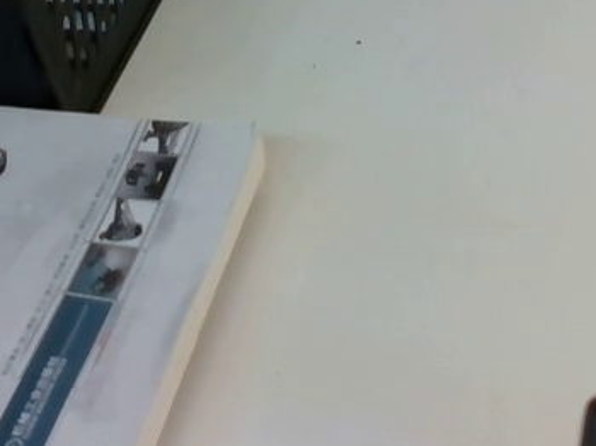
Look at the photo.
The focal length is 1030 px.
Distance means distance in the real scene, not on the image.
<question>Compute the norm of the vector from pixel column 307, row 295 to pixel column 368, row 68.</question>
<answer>141 millimeters</answer>
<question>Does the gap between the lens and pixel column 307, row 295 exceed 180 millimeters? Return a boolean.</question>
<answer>true</answer>
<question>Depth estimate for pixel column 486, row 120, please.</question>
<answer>475 millimeters</answer>
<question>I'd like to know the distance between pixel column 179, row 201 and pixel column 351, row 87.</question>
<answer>121 millimeters</answer>
